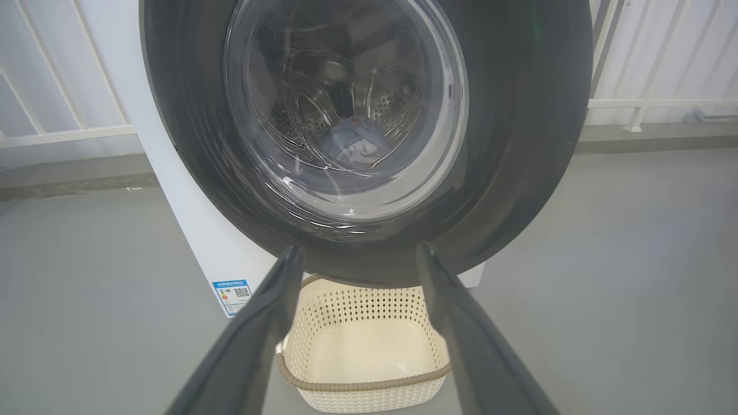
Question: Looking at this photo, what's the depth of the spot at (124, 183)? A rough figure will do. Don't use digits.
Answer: One hundred four centimetres.

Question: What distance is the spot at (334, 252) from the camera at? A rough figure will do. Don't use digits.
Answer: Forty centimetres.

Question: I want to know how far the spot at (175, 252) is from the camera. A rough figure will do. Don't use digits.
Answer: Seventy-eight centimetres.

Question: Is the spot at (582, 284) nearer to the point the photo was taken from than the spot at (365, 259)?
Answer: No.

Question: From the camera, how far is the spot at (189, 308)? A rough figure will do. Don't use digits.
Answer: Sixty-four centimetres.

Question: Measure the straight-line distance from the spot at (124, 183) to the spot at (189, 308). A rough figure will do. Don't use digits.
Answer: Seventy-three centimetres.

